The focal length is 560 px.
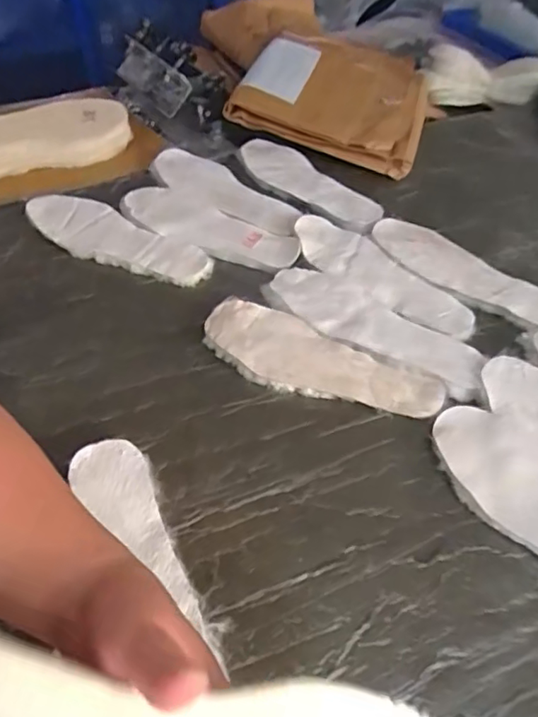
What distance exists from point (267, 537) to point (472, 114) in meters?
0.93

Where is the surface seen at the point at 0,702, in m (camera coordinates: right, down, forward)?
(-0.111, 0.142, 0.227)

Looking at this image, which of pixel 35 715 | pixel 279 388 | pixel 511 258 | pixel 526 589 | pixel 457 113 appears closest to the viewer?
pixel 35 715

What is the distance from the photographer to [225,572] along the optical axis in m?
0.44

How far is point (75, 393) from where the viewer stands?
57.4 cm

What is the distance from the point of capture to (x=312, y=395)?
56.8 cm

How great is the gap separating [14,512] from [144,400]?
26.1 centimetres

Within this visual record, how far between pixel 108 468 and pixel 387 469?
250mm

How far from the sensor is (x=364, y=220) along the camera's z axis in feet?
2.52

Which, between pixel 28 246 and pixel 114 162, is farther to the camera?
pixel 114 162

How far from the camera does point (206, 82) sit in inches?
34.18

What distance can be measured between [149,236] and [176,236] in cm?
3.4

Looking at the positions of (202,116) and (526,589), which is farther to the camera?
(202,116)

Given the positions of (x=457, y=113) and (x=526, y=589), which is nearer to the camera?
(x=526, y=589)

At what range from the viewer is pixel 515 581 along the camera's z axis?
44.6 centimetres

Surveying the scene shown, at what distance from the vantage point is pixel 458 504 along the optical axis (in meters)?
0.49

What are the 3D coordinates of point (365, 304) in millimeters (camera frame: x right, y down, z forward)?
(110, -61, 648)

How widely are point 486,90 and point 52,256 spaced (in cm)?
85.5

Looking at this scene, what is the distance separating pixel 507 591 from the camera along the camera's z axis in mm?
438

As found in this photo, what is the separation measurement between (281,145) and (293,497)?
59.7cm

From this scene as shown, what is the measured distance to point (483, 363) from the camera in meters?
0.58

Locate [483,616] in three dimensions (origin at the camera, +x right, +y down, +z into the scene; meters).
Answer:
(0.163, 0.197, 0.424)

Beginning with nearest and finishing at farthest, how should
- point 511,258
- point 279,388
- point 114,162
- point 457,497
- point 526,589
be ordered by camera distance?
point 526,589 < point 457,497 < point 279,388 < point 511,258 < point 114,162
